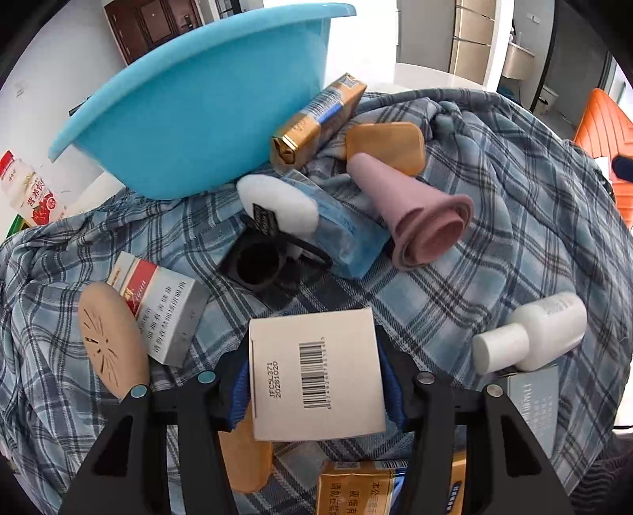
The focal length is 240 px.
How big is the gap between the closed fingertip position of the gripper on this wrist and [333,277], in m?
0.034

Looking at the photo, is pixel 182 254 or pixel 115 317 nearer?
pixel 115 317

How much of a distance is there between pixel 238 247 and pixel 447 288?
0.405 ft

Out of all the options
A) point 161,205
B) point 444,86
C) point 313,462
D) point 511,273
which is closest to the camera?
point 313,462

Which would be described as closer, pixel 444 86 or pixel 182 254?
pixel 182 254

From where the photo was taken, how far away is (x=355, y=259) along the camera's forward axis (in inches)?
5.17

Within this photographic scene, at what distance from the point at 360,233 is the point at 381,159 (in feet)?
0.235

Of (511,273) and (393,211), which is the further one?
(511,273)

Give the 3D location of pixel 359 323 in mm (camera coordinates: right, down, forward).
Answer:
(17, 21, 92)

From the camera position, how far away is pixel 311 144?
146 mm

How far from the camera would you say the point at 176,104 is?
8.9 cm

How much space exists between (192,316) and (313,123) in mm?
140

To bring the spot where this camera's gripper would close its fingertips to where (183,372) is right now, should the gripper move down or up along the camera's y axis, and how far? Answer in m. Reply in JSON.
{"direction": "down", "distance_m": 0.032}

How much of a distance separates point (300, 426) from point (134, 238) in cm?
21.9

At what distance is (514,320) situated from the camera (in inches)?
3.92

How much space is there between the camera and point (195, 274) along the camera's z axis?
14.9 cm

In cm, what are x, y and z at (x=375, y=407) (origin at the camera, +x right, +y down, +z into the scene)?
(2.2, 5.1, 7.7)

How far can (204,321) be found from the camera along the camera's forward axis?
14.2 cm

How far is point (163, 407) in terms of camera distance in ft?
0.201

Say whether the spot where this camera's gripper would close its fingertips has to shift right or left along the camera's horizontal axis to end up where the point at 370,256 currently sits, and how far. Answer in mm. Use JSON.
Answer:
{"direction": "right", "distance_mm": 30}

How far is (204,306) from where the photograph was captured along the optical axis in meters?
0.145

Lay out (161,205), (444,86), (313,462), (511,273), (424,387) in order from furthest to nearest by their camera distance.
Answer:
(444,86) → (161,205) → (511,273) → (313,462) → (424,387)

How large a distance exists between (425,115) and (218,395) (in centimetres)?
22.6

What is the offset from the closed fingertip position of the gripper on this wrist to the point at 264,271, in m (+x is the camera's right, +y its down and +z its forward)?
(-0.024, -0.033, -0.017)

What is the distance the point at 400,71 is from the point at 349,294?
431 millimetres

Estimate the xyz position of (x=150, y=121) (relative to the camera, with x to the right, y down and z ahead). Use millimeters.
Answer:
(-90, -80, 91)

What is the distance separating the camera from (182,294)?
126 millimetres
